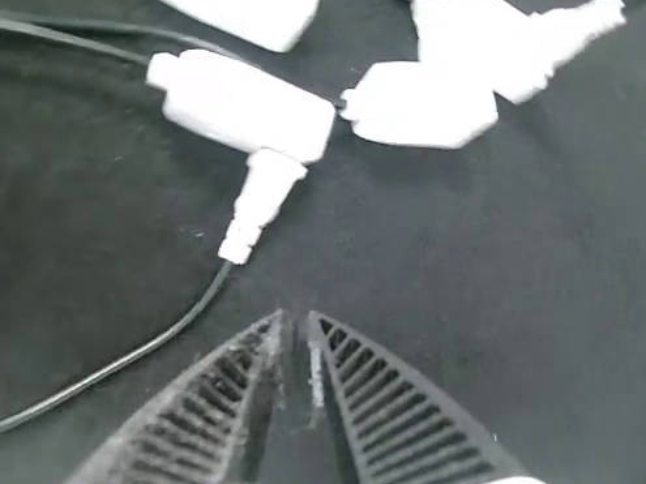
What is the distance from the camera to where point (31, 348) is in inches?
6.74

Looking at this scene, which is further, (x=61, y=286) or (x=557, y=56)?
(x=557, y=56)

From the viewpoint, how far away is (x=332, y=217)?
21.7 cm

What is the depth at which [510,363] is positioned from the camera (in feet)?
0.789

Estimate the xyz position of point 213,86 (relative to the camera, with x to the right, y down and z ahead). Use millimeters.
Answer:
(-32, -46, 175)

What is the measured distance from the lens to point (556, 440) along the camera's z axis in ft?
0.802

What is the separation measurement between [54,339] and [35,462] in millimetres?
34

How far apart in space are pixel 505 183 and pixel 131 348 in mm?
165

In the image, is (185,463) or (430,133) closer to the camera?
(185,463)

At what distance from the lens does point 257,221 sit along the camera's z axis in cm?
18.9

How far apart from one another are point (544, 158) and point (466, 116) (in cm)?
7.4

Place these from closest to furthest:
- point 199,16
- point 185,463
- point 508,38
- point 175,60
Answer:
1. point 185,463
2. point 175,60
3. point 199,16
4. point 508,38

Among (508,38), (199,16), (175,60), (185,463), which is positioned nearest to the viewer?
(185,463)

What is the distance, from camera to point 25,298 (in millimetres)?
173

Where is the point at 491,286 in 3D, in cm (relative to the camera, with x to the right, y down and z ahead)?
(6.9, 1.8, 24.2)

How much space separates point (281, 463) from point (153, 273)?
7.5 centimetres

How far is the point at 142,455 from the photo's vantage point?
0.294ft

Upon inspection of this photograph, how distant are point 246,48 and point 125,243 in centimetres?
8.1

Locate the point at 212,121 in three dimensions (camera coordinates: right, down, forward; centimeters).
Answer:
(-3.3, -3.6, 17.9)

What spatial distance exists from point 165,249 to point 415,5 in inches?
5.51

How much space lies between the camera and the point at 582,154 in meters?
0.275

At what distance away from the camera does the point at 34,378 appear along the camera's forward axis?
0.170m
